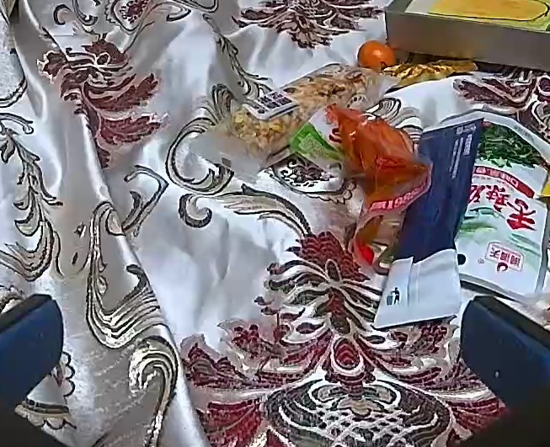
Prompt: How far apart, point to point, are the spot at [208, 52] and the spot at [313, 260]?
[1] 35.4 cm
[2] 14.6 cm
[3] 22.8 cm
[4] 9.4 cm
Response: 3

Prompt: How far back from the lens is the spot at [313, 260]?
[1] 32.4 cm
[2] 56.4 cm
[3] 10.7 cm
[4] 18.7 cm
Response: 1

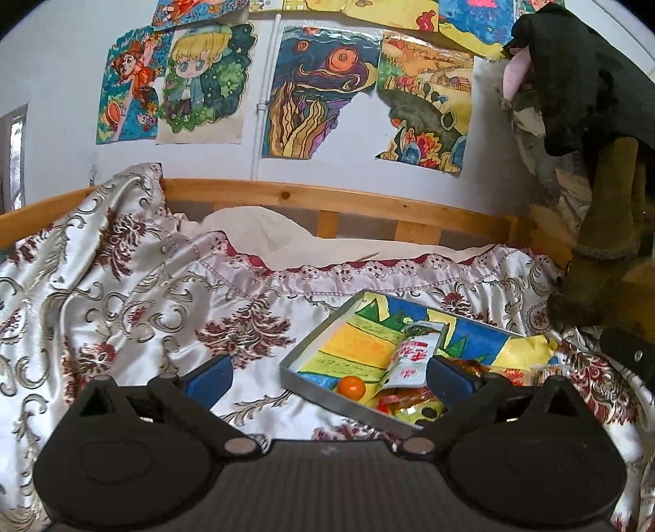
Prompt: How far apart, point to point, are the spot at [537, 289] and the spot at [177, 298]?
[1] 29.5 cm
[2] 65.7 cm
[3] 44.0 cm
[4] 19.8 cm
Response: 2

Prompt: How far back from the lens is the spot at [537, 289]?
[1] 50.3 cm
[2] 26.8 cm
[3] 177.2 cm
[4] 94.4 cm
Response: 1

